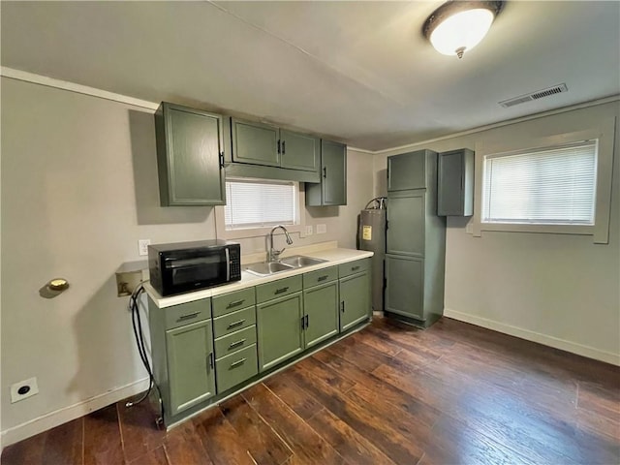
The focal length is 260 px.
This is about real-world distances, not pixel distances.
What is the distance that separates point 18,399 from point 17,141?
1.63 metres

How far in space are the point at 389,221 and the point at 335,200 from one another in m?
0.76

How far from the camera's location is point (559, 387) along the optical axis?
209 cm

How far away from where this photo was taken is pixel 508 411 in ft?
6.11

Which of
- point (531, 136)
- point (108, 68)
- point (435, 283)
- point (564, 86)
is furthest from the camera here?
point (435, 283)

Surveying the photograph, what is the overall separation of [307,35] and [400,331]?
9.72 ft

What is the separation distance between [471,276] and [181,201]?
3.24 m

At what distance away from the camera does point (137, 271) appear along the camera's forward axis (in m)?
2.08

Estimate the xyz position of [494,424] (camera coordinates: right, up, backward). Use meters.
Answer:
(1.21, -1.26, -1.74)

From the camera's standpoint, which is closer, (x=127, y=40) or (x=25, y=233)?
(x=127, y=40)

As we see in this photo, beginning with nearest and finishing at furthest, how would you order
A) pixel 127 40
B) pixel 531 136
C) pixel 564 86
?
pixel 127 40
pixel 564 86
pixel 531 136

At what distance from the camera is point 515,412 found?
1.85 metres

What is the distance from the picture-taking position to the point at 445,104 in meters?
2.27

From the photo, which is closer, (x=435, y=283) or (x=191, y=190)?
(x=191, y=190)

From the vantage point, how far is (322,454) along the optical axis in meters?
1.56

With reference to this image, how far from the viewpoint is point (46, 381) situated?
1.77m

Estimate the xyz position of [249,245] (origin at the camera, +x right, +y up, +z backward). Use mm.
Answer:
(-628, -136, -2746)

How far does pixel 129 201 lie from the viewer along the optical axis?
79.7 inches

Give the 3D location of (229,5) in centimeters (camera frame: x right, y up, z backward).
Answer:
(-34, 96, -112)

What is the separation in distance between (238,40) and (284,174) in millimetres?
1374

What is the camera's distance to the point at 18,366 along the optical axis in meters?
1.69

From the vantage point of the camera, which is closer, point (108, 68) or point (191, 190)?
point (108, 68)

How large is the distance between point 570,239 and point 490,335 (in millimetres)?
1241
